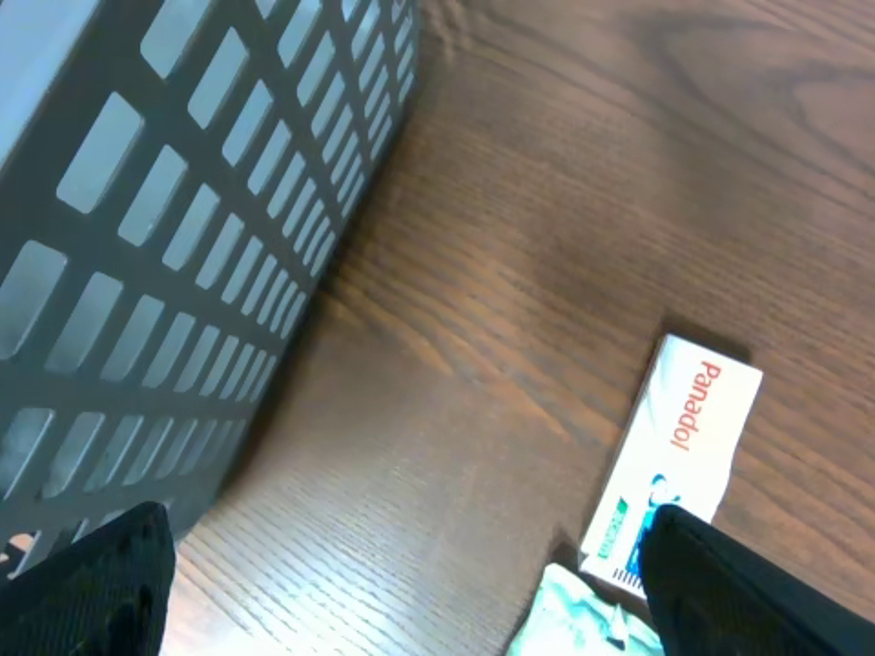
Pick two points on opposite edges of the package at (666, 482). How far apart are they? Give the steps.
True span ≈ 12.6 cm
Edge pixels: (625, 588), (716, 354)
Apparent span = √((716 - 625)² + (588 - 354)²) = 251 px
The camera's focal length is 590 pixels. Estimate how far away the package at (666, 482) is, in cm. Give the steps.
Depth = focal length · true span / apparent span = 590 · 12.6 / 251 = 29.6 cm
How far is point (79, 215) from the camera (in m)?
0.138
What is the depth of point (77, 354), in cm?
16.8
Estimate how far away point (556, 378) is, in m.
0.335
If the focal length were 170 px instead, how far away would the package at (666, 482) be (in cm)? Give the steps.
Depth = focal length · true span / apparent span = 170 · 12.6 / 251 = 8.5 cm
